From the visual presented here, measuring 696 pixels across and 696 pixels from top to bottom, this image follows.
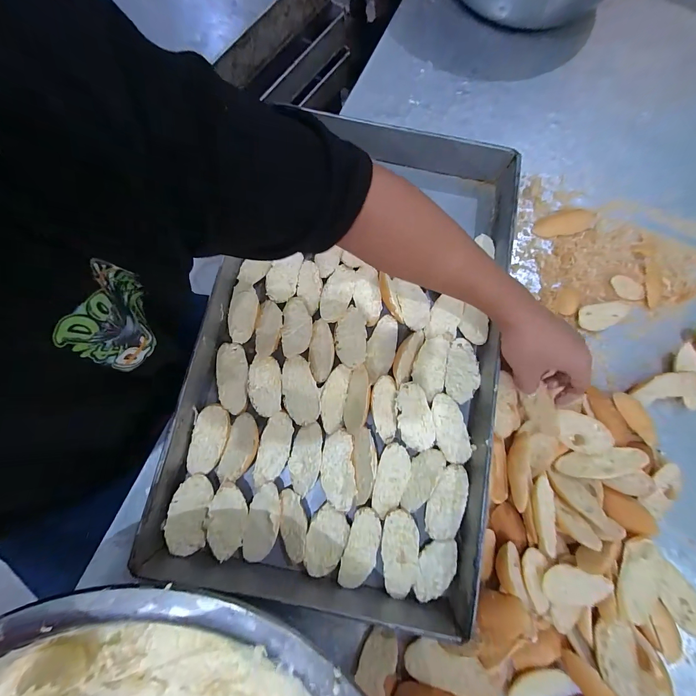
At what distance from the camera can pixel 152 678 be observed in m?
0.288

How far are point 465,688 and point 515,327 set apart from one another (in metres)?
0.395

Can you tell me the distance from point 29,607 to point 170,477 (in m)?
0.142

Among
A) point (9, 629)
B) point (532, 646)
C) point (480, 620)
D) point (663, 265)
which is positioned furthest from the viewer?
point (663, 265)

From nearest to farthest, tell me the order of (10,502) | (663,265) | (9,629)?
(9,629) → (10,502) → (663,265)

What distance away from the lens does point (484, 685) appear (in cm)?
34.6

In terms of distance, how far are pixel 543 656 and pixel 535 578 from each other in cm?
10.2

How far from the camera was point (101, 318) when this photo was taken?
0.636ft

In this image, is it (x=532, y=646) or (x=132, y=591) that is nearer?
(x=132, y=591)

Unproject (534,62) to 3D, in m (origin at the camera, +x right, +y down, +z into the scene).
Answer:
(0.329, -0.504, 0.547)

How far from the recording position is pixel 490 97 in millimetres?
512

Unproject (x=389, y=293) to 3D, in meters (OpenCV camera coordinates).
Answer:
(0.056, -0.073, 0.417)

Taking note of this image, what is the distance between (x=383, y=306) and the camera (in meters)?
0.434

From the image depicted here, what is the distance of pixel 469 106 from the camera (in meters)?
0.516

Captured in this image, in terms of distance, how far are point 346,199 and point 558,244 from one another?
378 millimetres

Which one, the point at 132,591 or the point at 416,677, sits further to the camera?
the point at 416,677

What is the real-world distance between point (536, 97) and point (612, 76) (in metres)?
0.117

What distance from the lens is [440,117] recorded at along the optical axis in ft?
1.705

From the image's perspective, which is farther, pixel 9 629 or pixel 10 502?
pixel 10 502

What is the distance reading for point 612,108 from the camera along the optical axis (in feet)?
1.641

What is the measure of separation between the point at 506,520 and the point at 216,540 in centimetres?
33.8

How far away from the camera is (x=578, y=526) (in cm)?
34.1

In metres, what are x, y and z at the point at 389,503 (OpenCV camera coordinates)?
(0.052, 0.192, 0.382)
